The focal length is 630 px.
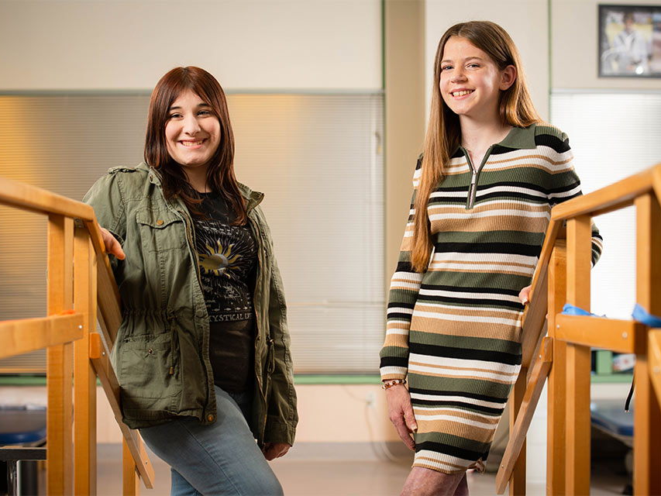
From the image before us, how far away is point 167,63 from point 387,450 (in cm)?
280

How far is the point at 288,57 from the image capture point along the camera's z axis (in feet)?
13.1

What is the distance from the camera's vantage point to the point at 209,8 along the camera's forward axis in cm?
400

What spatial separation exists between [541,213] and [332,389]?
108 inches

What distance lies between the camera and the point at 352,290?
4.03 m

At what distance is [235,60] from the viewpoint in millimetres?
3987

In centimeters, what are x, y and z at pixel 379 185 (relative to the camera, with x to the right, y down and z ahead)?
(32, -40, 404)

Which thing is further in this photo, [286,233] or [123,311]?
[286,233]

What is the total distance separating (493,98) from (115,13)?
3241mm

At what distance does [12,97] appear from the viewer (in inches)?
159

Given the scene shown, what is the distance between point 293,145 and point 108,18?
1.41 meters

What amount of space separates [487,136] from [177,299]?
2.72 ft

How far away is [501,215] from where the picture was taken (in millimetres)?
1422

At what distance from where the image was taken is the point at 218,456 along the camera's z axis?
1.41 m

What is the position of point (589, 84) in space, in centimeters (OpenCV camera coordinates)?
(157, -99, 377)

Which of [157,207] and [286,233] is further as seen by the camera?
[286,233]

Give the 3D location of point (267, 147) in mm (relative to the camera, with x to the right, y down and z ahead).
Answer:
(-404, -647, 4050)

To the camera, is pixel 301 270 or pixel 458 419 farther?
pixel 301 270

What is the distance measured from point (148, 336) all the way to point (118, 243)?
22 centimetres

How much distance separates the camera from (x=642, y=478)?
0.90 meters

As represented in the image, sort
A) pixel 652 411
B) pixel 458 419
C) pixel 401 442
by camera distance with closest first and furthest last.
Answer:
pixel 652 411 → pixel 458 419 → pixel 401 442

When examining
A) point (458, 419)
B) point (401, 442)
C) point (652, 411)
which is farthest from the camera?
point (401, 442)

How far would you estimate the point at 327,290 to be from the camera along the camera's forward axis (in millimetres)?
4040
